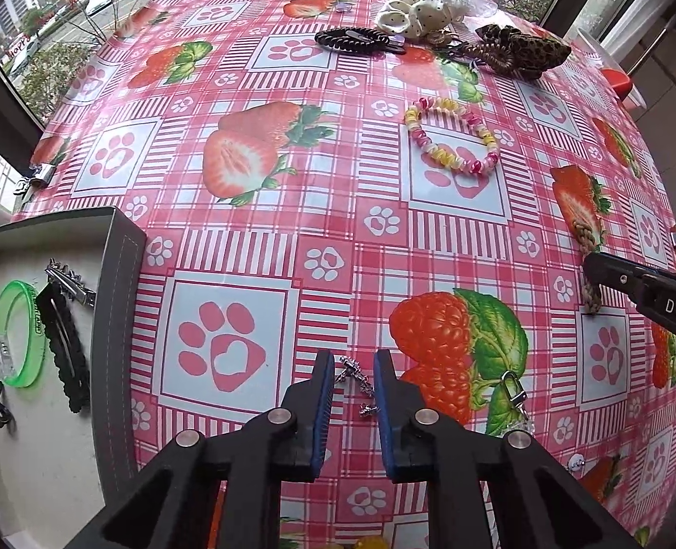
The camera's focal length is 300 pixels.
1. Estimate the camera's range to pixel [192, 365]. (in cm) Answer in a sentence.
The z-distance from the camera to pixel [192, 365] is 13.5 cm.
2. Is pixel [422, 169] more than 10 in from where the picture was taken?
no
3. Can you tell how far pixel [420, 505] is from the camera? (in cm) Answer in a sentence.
Seen from the camera, pixel [420, 505] lies at a depth of 11.9 cm.
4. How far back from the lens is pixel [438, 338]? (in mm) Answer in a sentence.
The depth of pixel [438, 338] is 146 mm.
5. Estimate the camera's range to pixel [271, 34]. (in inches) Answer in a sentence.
Relative to the camera, pixel [271, 34] sits at a depth of 8.7 in.
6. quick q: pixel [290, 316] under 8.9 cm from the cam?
no
